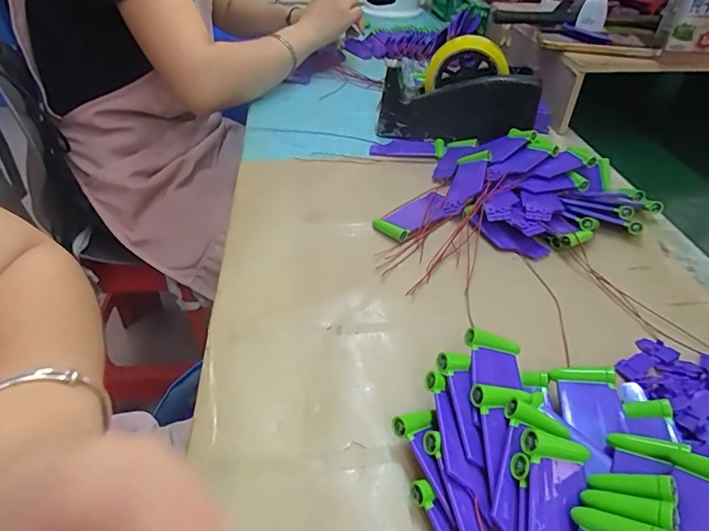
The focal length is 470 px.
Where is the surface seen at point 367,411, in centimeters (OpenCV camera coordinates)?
(0.8, 9.5, 30.4)

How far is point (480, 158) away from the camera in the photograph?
0.502m

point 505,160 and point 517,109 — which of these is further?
point 517,109

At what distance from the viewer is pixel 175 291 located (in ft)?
2.921

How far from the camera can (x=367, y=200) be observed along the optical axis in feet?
1.629

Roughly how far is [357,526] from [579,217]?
1.120ft

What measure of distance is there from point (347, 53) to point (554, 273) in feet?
2.113

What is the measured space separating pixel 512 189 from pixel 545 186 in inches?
1.46

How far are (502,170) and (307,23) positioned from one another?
40.1cm

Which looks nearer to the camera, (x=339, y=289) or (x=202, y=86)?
(x=339, y=289)

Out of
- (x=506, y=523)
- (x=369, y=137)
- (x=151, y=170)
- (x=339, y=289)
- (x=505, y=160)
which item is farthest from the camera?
(x=151, y=170)

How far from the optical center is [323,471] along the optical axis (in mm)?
271

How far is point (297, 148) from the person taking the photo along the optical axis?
1.931 ft

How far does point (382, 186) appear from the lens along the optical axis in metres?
0.524

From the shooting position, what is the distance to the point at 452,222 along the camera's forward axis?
46.6 centimetres

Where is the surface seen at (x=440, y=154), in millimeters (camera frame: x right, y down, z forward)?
(106, -137, 579)

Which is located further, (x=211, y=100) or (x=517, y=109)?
(x=211, y=100)

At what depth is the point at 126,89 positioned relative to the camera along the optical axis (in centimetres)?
69.3

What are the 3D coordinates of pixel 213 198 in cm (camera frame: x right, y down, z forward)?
(-24.8, -11.9, 82.7)

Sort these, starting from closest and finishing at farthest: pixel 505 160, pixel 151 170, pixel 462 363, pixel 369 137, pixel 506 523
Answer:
pixel 506 523, pixel 462 363, pixel 505 160, pixel 369 137, pixel 151 170

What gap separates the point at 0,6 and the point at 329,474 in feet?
8.954

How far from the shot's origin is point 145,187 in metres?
0.745

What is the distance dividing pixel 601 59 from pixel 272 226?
46.6 centimetres
